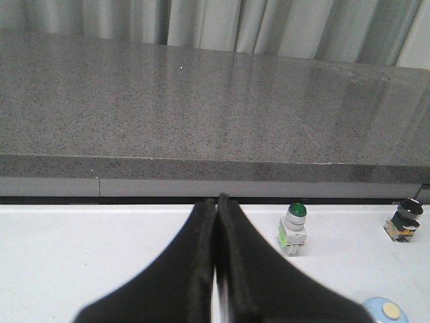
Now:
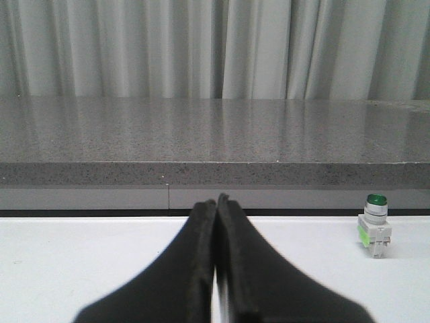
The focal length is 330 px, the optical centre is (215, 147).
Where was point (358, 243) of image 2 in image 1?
[277, 239]
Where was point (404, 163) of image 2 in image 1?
[329, 163]
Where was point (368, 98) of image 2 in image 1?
[315, 57]
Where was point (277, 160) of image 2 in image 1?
[213, 156]
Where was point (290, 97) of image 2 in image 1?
[239, 50]
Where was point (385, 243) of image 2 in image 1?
[299, 245]
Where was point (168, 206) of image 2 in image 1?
[98, 195]
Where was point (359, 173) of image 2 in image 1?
[288, 172]
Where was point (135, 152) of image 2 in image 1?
[61, 138]
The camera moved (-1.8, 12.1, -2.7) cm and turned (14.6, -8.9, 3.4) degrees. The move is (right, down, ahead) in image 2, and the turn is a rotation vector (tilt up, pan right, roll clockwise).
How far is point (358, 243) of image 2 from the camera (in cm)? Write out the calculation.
Match in image 1: (277, 239)
Lens distortion: small
With the camera's turn undone = (277, 239) rotated by (-14.6, 8.9, -3.4) degrees = (352, 340)
Parallax in y = 340 − 243 = 97 px
Pixels from centre = 340 − 147 = 193 px
Depth = (focal length × move down − pixels from centre × move ahead) / parallax = (330 × 12.1 − 193 × (-2.7)) / 97 = (3993 − (-521.1)) / 97 = 4514.1 / 97 = 46.5 cm
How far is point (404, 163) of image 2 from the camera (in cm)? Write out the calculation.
Match in image 1: (329, 163)
Lens distortion: small
With the camera's turn undone = (329, 163) rotated by (-14.6, 8.9, -3.4) degrees = (401, 245)
Parallax in y = 245 − 163 = 82 px
Pixels from centre = 245 − 147 = 98 px
Depth = (focal length × move down − pixels from centre × move ahead) / parallax = (330 × 12.1 − 98 × (-2.7)) / 82 = (3993 − (-264.6)) / 82 = 4257.6 / 82 = 51.9 cm
